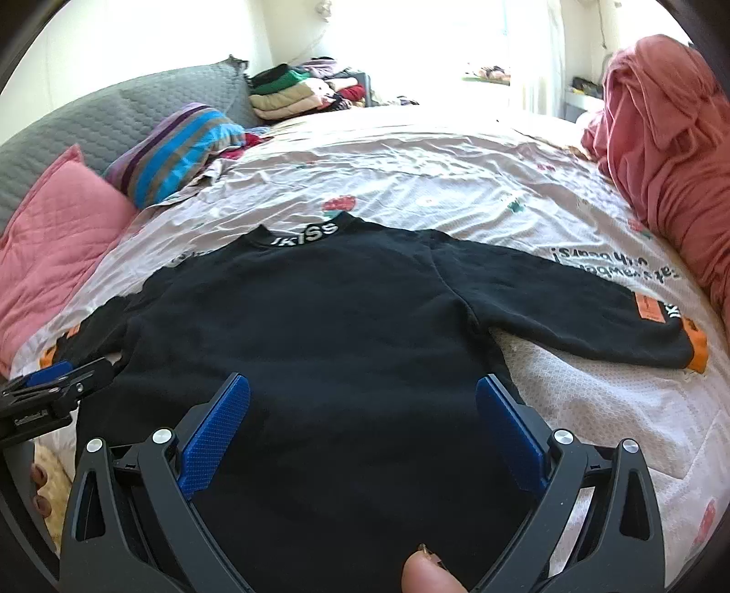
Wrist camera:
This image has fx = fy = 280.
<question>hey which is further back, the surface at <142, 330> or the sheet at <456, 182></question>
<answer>sheet at <456, 182></answer>
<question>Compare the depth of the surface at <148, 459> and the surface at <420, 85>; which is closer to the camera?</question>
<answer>surface at <148, 459></answer>
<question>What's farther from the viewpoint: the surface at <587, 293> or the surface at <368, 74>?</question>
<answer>surface at <368, 74></answer>
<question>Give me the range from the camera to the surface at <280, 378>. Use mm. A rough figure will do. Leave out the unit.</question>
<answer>212</answer>
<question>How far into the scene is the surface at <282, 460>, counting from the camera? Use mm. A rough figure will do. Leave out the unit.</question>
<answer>155</answer>
